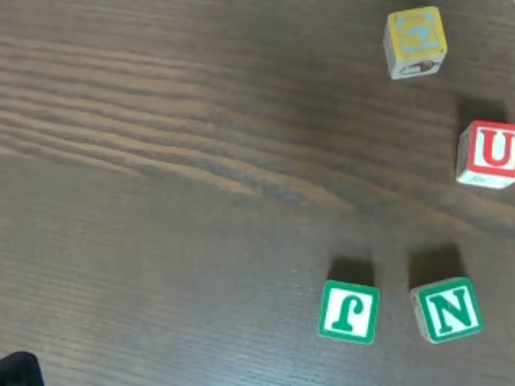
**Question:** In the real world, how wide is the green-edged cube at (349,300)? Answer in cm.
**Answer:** 3.1 centimeters

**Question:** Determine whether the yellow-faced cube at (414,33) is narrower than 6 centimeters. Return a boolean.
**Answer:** true

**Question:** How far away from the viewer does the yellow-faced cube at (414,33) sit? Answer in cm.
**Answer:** 31.1 centimeters

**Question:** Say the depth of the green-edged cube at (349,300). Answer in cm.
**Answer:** 28.8 centimeters

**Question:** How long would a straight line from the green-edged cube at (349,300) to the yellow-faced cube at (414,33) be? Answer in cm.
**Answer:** 16.0 centimeters

